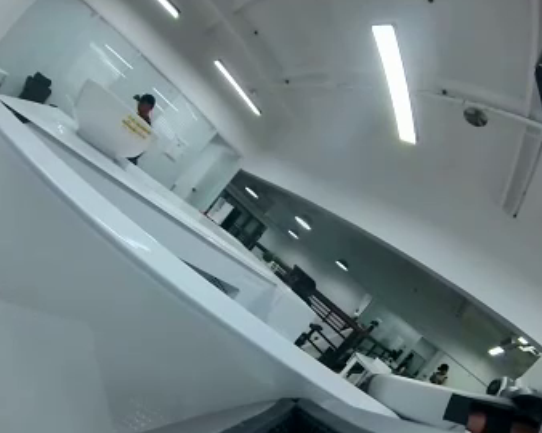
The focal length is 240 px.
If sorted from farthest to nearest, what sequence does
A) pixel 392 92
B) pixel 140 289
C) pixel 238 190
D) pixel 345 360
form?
pixel 238 190
pixel 345 360
pixel 392 92
pixel 140 289

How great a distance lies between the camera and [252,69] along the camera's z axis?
4808 mm

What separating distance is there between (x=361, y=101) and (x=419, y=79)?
1113 mm

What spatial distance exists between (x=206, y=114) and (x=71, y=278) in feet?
18.81

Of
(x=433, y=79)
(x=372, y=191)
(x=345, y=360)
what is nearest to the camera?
(x=433, y=79)

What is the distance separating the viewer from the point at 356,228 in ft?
11.79

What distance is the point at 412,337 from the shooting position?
3.84 metres

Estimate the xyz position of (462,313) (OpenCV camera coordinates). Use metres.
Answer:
(3.819, 1.728, 3.672)

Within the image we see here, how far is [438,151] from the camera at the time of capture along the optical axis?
3.03 meters

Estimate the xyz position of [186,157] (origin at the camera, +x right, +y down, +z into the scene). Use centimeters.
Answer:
(-179.8, -129.7, 526.9)

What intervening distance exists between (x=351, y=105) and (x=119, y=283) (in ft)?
14.41

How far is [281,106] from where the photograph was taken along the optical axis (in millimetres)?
5529

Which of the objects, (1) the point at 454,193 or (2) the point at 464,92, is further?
(1) the point at 454,193

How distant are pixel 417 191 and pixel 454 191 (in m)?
0.52

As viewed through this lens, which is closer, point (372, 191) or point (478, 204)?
point (478, 204)

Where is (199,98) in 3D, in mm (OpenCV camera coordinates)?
(-1482, -2500, 5041)

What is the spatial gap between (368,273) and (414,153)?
2372 millimetres

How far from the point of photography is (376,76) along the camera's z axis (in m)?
3.11

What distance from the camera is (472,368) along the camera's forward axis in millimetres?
3192

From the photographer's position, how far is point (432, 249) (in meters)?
2.77

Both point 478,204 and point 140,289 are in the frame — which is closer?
point 140,289

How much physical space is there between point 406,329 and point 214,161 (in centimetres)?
551.6

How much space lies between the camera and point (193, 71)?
478.2cm
